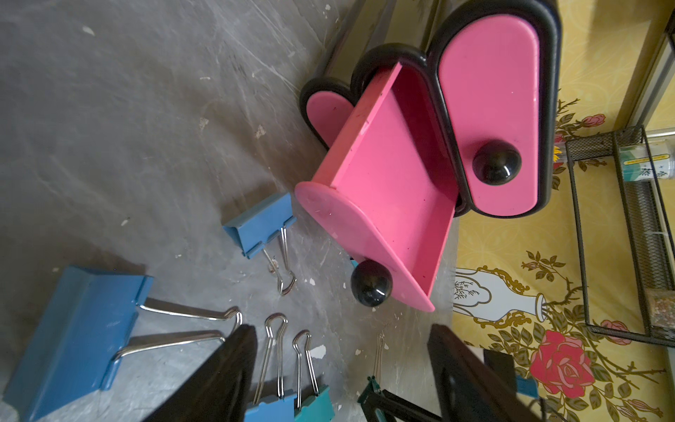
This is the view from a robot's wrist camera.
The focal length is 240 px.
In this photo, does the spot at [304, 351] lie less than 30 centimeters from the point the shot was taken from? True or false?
true
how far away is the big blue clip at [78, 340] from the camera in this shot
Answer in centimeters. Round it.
10 centimeters, roughly.
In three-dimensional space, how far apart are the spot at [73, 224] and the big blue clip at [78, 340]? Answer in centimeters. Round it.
Straight line: 5 centimeters.
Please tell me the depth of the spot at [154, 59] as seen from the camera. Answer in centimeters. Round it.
About 14 centimeters.
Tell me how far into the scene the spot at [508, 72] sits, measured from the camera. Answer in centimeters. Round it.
Around 14 centimeters.
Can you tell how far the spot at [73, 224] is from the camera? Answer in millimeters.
111 millimeters from the camera.
